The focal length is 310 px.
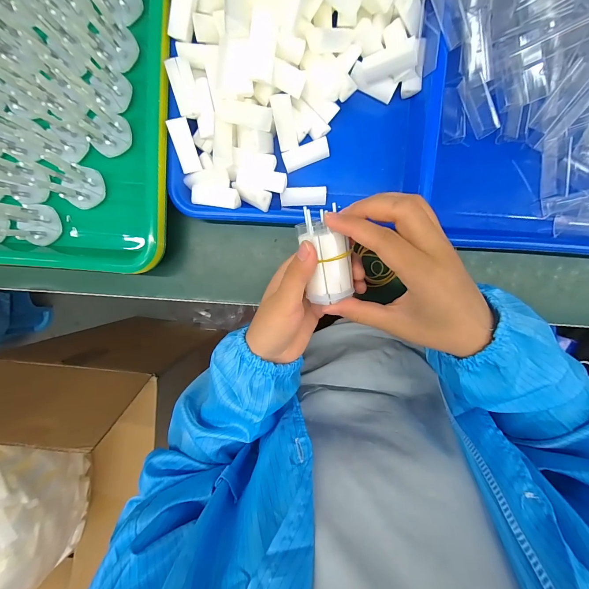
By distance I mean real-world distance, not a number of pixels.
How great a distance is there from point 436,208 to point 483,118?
0.307 feet

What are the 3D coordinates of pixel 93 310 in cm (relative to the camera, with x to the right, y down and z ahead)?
(-65.9, 5.1, 100.4)

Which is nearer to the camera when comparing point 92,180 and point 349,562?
point 349,562

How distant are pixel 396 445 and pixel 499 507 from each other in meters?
0.078

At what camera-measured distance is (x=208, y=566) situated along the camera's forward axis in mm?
206

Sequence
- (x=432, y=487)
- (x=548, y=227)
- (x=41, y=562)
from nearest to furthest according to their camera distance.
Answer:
1. (x=432, y=487)
2. (x=548, y=227)
3. (x=41, y=562)

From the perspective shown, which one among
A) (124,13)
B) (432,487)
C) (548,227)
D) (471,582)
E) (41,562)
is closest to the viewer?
(471,582)

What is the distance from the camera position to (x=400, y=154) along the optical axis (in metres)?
0.309

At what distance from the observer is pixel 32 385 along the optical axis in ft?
1.542

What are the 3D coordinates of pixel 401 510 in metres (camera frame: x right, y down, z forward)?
(0.072, 0.146, 0.207)

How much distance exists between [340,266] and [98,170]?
9.92 inches

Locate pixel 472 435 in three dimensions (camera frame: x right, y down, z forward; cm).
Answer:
(14.7, 11.6, 25.1)

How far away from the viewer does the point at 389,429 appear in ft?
0.943

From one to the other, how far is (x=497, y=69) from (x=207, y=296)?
0.352 m

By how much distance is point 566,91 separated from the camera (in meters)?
0.273

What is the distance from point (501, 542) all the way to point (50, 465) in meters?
0.600

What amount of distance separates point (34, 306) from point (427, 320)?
1.249 meters

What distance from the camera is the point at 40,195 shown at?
0.299 metres

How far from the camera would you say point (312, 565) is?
183mm

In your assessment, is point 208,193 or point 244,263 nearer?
point 208,193

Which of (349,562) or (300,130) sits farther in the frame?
(300,130)

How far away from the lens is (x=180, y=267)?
0.332 meters

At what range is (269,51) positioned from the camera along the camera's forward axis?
245mm
